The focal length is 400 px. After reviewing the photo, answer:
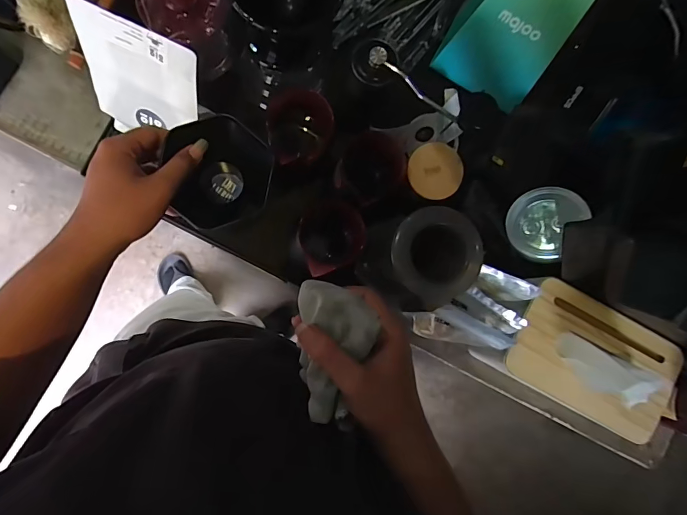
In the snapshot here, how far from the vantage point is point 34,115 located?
49.9 centimetres

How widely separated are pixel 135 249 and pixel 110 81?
3.184 feet

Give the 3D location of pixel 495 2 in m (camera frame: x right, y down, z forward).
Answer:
(0.182, -0.309, 0.498)

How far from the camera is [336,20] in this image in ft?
1.778

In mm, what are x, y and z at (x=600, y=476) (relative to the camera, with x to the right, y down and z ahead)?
(866, 744, 1423)

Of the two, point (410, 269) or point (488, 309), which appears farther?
point (488, 309)

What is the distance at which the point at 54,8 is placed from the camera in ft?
1.266

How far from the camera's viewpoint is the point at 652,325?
0.488 m

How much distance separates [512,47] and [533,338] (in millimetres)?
364

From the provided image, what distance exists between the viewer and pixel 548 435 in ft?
4.881

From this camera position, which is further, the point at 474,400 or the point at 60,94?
the point at 474,400

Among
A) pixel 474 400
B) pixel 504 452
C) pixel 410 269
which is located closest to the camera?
pixel 410 269

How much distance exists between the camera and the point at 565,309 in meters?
0.507

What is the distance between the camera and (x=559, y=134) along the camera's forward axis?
1.778ft

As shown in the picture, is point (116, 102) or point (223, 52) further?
point (223, 52)

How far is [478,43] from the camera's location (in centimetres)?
52.9

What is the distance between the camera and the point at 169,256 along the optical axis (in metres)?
1.285

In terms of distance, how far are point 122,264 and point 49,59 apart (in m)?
0.890

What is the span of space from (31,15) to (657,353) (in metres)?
0.789

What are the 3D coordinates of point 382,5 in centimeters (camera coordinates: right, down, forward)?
(5.2, -34.8, 55.7)

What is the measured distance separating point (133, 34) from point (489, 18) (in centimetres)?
41.4

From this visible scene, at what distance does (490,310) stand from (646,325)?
199 millimetres

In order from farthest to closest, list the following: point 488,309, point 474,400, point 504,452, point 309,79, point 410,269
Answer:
point 504,452
point 474,400
point 309,79
point 488,309
point 410,269
